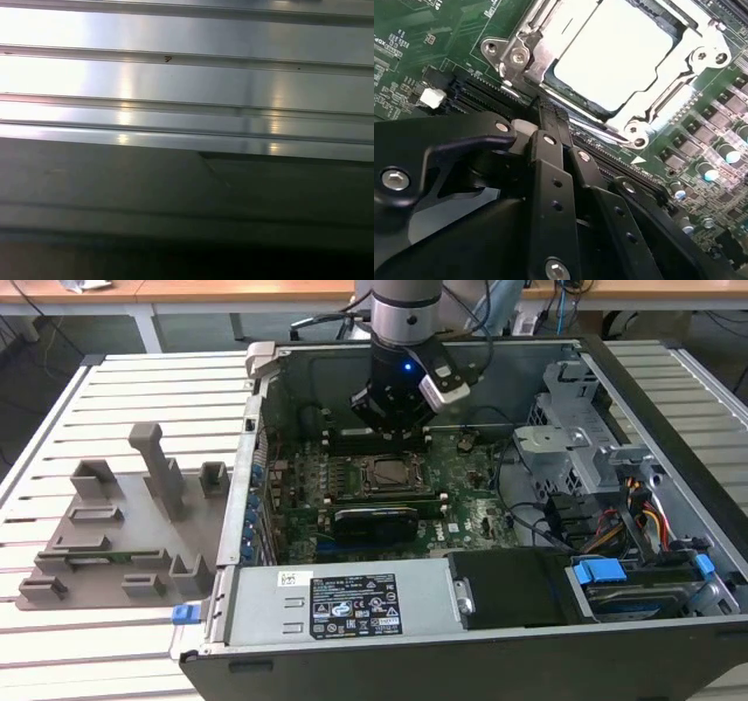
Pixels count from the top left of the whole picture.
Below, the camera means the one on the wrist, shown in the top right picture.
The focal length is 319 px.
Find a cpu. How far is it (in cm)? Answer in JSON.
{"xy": [612, 53], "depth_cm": 14.2}
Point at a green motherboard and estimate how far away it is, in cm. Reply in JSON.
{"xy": [450, 9], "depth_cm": 14.0}
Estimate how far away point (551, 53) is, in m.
0.143
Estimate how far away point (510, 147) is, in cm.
11.6
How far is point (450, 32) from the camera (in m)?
0.145
